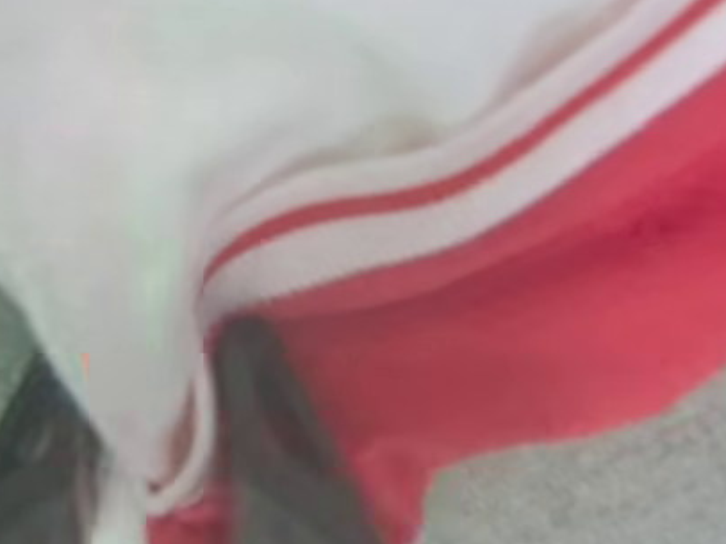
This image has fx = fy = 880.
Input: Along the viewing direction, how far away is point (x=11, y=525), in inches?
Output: I'd say 2.7 in.
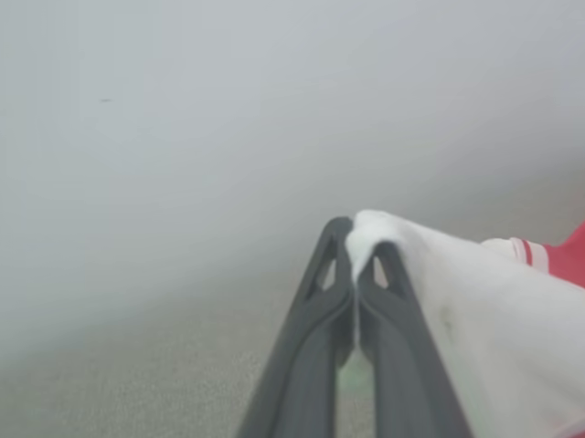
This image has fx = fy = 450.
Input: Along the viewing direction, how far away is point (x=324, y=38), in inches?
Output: I'd say 19.9 in.
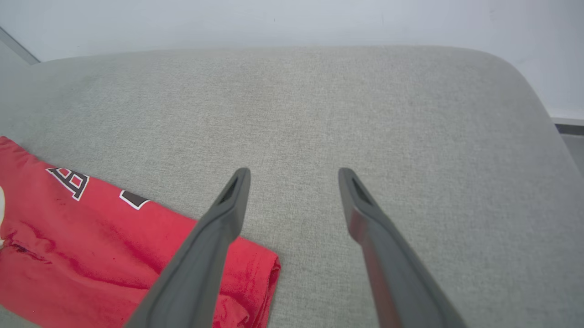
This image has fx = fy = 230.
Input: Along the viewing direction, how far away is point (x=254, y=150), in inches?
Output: I'd say 9.9 in.
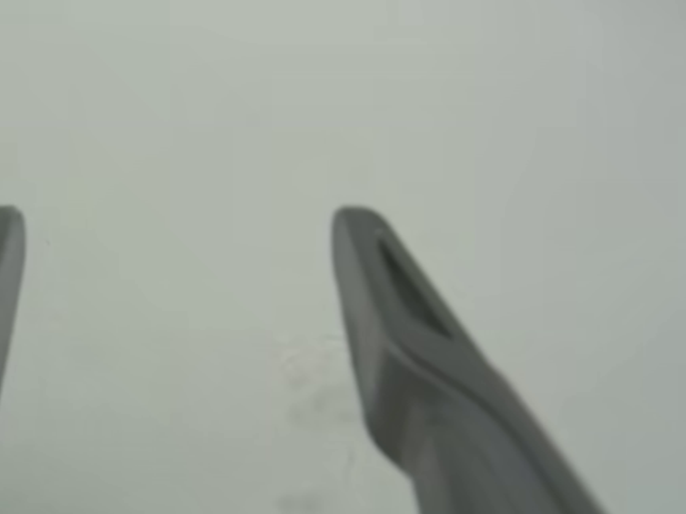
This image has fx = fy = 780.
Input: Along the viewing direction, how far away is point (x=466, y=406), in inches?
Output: I'd say 3.2 in.
